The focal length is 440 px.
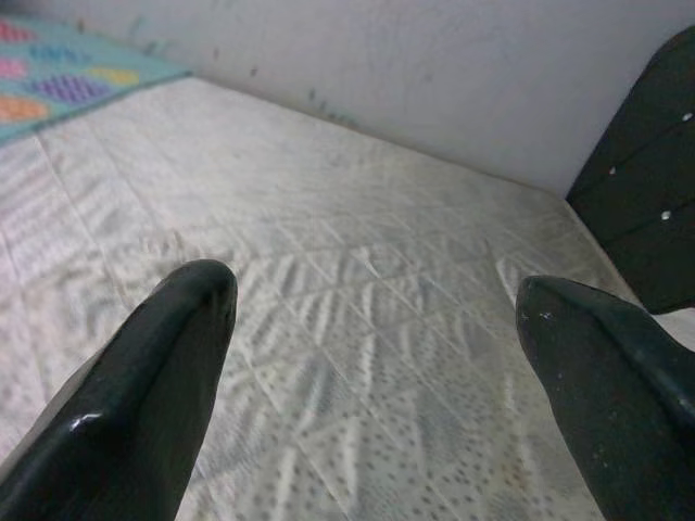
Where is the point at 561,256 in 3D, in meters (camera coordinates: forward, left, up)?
(0.988, -0.470, 0.003)

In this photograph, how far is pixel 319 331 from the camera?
580 millimetres

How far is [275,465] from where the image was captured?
0.42 metres

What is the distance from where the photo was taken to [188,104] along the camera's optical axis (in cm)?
109.5

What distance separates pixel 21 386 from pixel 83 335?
75 mm

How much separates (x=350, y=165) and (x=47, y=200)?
2.066 feet

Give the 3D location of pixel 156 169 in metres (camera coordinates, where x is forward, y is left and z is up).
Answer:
(0.798, 0.355, 0.160)

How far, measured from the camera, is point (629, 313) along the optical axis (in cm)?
7.4

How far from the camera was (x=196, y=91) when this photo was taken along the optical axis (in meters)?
1.18

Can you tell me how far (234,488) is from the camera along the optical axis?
388 mm

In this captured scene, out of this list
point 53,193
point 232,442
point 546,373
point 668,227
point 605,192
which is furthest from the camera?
point 605,192

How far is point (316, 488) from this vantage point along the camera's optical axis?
409 mm

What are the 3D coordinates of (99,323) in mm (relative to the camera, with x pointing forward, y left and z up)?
(489, 282, -74)

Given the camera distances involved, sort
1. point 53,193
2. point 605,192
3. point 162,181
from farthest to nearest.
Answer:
point 605,192, point 162,181, point 53,193

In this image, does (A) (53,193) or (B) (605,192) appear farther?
(B) (605,192)

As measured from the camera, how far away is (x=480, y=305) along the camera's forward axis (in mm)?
745

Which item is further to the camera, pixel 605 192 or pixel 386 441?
pixel 605 192

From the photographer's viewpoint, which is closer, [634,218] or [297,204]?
[297,204]

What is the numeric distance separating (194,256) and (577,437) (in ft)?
2.01

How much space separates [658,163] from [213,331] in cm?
115.9

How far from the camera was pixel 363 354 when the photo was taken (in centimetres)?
56.9

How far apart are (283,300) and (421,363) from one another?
0.20 m

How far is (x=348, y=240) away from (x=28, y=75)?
0.80 m
